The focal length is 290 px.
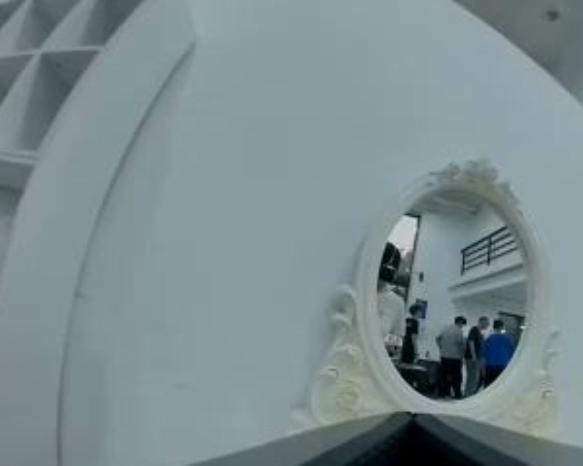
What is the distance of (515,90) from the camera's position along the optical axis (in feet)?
2.799

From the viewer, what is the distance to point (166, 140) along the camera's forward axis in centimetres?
89.1

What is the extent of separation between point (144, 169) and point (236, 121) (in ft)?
0.941

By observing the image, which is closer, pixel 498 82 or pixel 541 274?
pixel 541 274

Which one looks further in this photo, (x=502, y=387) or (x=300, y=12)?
(x=300, y=12)

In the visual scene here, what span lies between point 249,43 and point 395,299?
96.2cm

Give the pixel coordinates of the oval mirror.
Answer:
[453,284]

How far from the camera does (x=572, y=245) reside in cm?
64.1

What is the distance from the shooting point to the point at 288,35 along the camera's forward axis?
3.237 ft

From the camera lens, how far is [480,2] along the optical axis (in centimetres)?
320.0

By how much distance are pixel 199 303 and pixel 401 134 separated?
0.706 metres

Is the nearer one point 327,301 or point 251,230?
point 327,301

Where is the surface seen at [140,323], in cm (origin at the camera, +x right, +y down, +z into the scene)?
(-38.3, 20.8, 73.6)

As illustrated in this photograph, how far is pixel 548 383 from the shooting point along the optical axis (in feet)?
1.635

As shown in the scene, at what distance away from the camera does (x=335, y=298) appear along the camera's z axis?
0.658 metres

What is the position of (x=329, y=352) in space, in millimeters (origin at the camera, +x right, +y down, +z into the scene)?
(72, 262, 619)

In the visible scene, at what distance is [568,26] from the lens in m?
2.570

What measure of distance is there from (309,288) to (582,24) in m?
5.231
